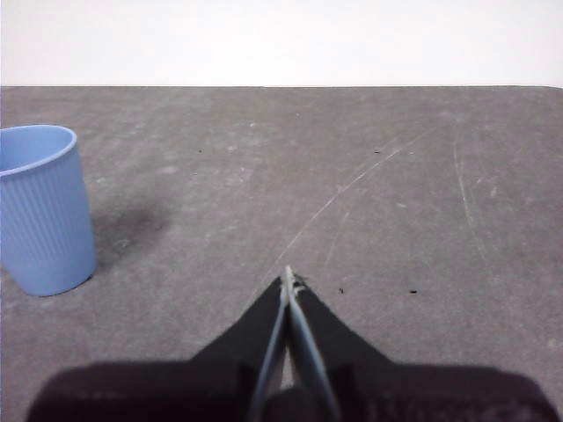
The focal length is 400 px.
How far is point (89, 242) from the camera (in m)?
0.278
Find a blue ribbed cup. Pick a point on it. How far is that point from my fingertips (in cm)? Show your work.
Where the fingertips would meet: pixel (288, 286), depth ≈ 13.4 cm
Blue ribbed cup: pixel (47, 252), depth ≈ 25.2 cm
Ahead = object depth − fingertip depth = 25.2 − 13.4 = 11.8 cm
Right of the fingertips ≈ -15.2 cm
Down from the fingertips ≈ 0.1 cm
Distance = √(ahead² + right² + down²) = √(11.8² + (-15.2)² + 0.1²) = 19.2 cm
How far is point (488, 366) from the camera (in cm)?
23.7
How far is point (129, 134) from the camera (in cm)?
54.0
